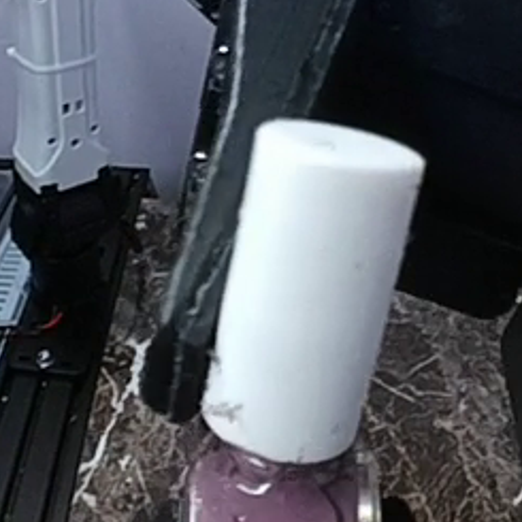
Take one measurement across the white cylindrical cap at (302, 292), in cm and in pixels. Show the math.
Physical size ≈ 1.5 cm
Edges: (228, 277), (389, 310)
Size in the image = √((389 - 228)² + (310 - 277)²) = 164 px
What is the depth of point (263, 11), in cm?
10.0
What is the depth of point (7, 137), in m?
0.800
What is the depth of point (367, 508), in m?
0.073
